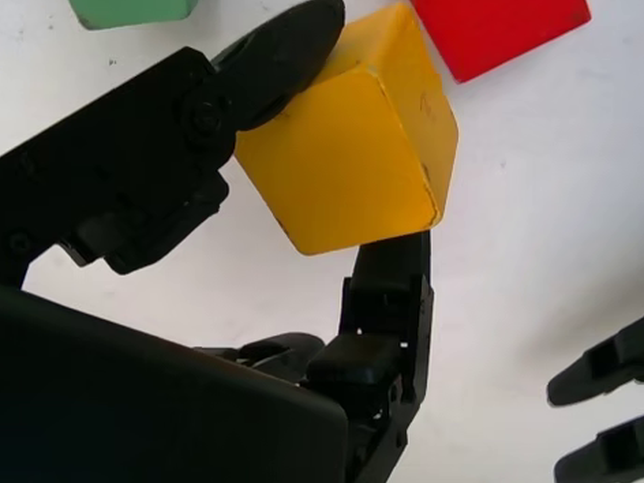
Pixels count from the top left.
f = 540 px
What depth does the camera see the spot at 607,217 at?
318 millimeters, roughly.
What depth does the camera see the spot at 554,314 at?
393 millimeters, roughly.
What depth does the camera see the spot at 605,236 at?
330 millimeters, roughly.
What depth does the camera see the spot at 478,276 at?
373 millimeters, roughly.
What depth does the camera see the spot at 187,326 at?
470 millimeters, roughly.
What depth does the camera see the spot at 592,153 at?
288 millimeters, roughly.
